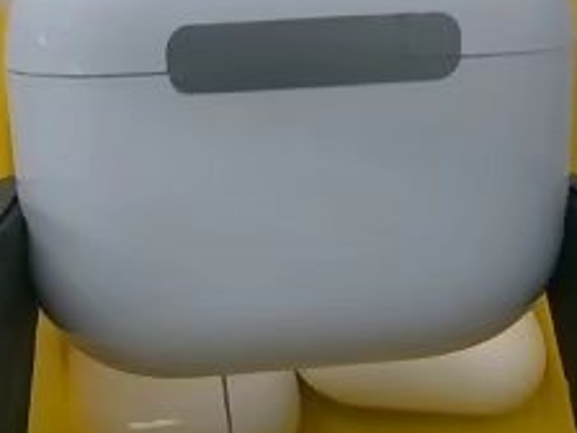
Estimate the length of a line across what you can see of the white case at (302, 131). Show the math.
Physical size ≈ 4.7 cm
Endpoints: (14, 143), (570, 120)
Apparent size = √((570 - 14)² + (143 - 120)²) = 556 px
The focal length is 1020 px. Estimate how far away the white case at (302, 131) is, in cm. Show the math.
Depth = focal length · physical size / apparent size = 1020 · 4.7 / 556 = 8.6 cm
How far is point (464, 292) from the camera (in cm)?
8.6
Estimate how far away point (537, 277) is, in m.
0.088
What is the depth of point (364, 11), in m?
0.081
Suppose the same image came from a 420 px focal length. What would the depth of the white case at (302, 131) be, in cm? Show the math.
Depth = focal length · physical size / apparent size = 420 · 4.7 / 556 = 3.6 cm
